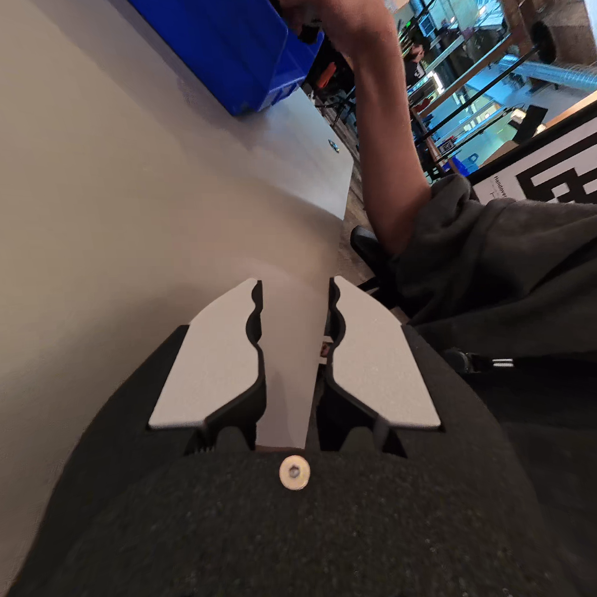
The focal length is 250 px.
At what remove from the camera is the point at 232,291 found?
0.367 feet

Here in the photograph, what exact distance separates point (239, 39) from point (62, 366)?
12.54 inches

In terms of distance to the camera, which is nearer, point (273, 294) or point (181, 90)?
point (273, 294)

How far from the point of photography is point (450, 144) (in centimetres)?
424.3

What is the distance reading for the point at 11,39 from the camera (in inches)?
6.12

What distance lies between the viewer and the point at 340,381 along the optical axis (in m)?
0.07

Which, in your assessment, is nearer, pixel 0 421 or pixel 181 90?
pixel 0 421

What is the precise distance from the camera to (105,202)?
156 millimetres

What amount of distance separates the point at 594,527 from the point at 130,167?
1.330 feet

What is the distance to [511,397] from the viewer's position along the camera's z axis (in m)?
0.24

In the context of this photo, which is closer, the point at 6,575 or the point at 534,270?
the point at 6,575

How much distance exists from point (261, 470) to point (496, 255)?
0.33 meters

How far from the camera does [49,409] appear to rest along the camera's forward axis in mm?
105

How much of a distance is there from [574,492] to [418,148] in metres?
3.99

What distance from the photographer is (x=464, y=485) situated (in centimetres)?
5.1

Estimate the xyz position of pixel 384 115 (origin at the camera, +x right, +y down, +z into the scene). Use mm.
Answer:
(98, -209, 286)

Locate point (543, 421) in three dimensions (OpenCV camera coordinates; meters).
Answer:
(0.212, 0.106, 0.217)
